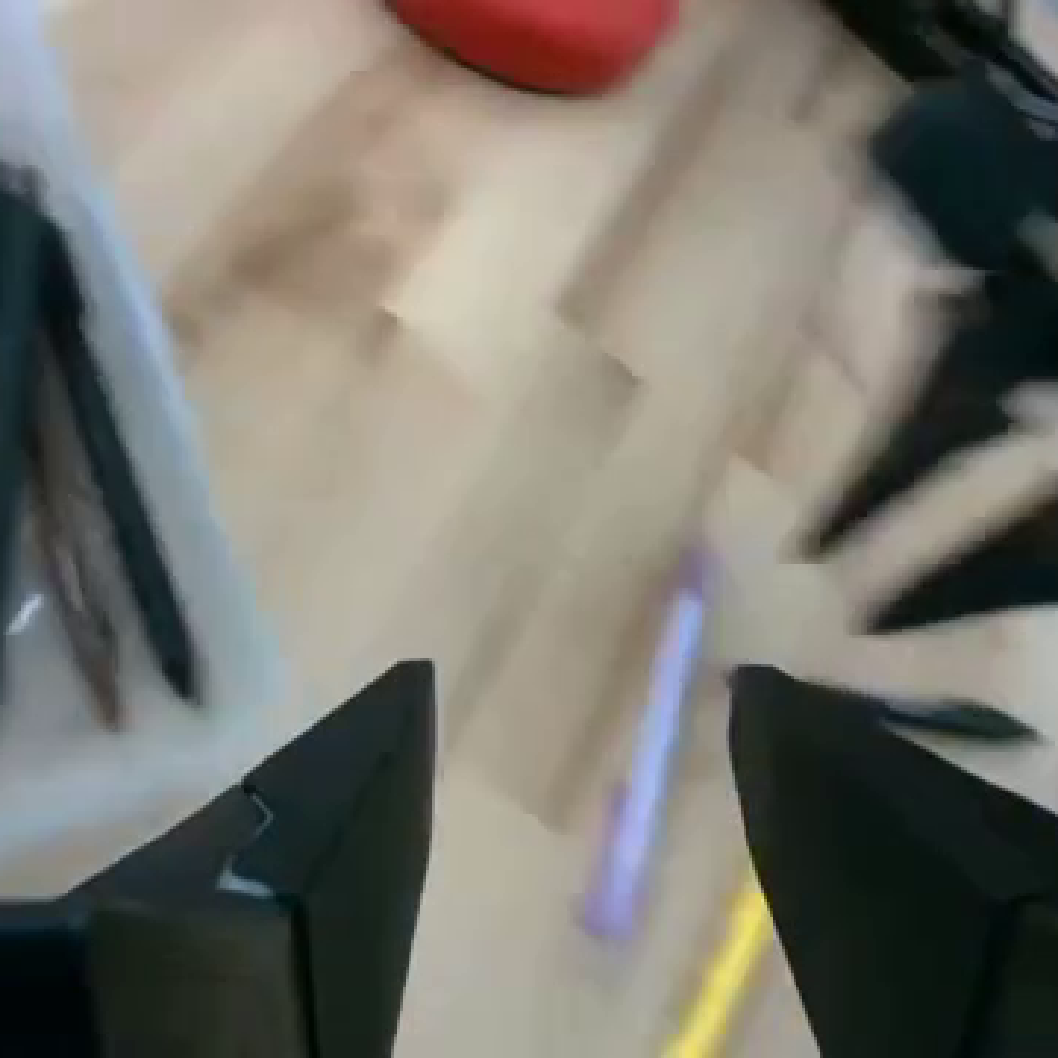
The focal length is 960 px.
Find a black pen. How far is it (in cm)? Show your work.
Location: (133, 539)
Endpoints: (47, 260), (186, 697)
Apparent size = √((186 - 47)² + (697 - 260)²) = 459 px
Physical size ≈ 12.0 cm
Depth = focal length · physical size / apparent size = 960 · 12.0 / 459 = 25.1 cm
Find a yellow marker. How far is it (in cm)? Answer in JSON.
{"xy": [736, 956], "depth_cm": 27.7}
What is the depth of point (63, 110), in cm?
26.9
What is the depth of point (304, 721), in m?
0.250
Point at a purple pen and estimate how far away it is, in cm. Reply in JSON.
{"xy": [612, 900], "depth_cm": 26.9}
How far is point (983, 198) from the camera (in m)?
0.197
